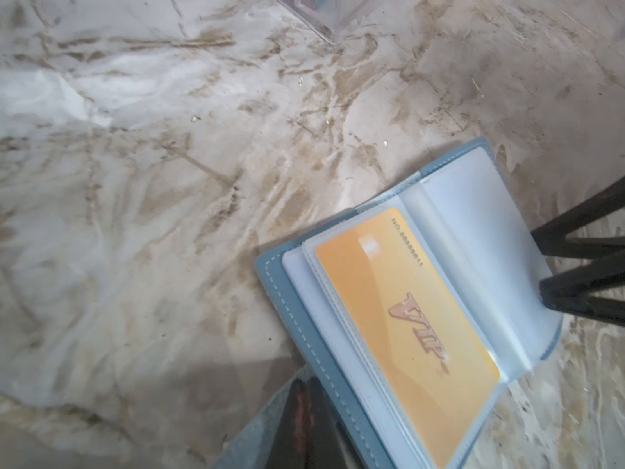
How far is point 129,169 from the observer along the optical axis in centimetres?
10.7

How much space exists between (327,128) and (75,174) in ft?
0.377

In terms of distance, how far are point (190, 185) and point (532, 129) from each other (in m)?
0.249

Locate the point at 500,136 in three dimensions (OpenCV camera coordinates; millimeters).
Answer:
(133, -65, 195)

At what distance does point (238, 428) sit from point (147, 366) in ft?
0.121

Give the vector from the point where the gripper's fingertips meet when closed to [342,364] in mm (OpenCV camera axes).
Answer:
(14, -11, 2)

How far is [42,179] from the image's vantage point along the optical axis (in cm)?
9.6

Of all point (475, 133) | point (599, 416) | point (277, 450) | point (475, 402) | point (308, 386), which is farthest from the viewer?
point (475, 133)

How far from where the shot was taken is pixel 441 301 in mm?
121

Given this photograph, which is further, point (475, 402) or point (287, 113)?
point (287, 113)

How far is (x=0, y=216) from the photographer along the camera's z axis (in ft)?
0.290

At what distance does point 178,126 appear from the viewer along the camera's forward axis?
120 millimetres

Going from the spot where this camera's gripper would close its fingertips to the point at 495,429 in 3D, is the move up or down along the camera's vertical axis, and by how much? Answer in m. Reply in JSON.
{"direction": "down", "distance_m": 0.028}

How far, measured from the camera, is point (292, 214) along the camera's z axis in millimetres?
123

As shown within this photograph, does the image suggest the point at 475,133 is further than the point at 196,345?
Yes

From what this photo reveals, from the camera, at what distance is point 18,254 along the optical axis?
8.6 cm

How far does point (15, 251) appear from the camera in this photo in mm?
86

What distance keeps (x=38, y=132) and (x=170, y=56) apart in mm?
65

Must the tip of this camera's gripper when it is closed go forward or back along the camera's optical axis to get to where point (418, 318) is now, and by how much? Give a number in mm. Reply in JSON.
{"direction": "forward", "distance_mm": 20}

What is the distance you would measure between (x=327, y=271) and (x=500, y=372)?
93mm

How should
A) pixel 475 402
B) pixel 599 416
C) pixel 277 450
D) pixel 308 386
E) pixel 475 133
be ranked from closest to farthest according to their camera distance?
pixel 277 450, pixel 308 386, pixel 475 402, pixel 599 416, pixel 475 133

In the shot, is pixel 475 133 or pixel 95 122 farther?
pixel 475 133

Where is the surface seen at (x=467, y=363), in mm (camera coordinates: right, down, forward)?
(66, 51, 113)

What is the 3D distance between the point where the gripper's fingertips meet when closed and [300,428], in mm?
23

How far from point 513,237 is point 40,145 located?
225mm

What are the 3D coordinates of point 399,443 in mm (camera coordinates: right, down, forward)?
(30, 68, 90)

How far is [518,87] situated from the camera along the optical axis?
22.6 centimetres
